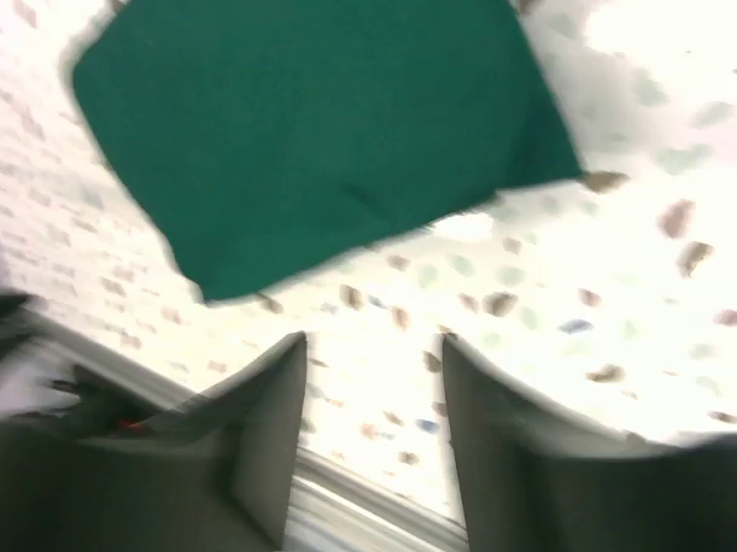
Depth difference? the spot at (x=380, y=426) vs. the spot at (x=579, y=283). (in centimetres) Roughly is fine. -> 12 cm
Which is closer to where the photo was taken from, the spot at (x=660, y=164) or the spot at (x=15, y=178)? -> the spot at (x=660, y=164)
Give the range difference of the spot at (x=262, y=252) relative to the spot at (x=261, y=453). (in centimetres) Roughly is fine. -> 21 cm
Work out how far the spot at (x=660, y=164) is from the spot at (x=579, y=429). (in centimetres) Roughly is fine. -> 20 cm
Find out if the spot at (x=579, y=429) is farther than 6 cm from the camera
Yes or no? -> yes
